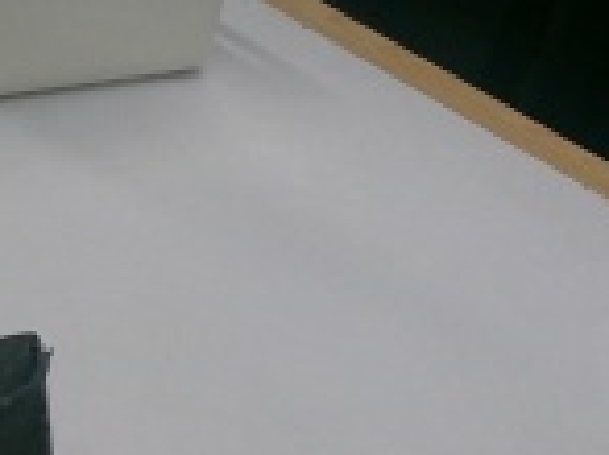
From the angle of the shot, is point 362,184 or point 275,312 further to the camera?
point 362,184

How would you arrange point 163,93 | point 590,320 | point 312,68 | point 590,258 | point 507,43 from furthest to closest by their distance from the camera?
point 507,43 > point 312,68 > point 163,93 > point 590,258 > point 590,320

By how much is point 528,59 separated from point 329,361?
1.368m

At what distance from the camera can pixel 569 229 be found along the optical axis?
416 mm

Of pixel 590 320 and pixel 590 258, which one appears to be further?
pixel 590 258

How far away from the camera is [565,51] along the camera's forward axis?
62.38 inches

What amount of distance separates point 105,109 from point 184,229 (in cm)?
9.3

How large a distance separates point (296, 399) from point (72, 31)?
0.655 feet

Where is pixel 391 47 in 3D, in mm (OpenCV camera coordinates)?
(59, -121, 628)

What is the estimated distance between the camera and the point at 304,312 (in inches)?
12.24

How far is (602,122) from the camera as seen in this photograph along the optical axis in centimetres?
183.9

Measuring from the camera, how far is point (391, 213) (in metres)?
0.387

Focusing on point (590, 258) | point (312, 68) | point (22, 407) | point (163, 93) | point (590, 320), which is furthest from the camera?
point (312, 68)

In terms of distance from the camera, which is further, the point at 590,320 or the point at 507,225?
the point at 507,225

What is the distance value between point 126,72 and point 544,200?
0.205 m

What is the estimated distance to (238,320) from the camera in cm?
29.7

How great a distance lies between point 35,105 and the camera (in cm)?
38.9

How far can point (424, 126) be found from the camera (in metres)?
0.476

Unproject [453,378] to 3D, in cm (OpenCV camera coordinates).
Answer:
(5.0, 5.1, 30.0)

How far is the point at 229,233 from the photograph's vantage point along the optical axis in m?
0.342

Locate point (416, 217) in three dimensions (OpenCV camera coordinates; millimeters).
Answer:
(48, -4, 390)

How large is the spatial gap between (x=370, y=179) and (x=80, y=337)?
6.97 inches

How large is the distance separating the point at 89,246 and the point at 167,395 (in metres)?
0.076
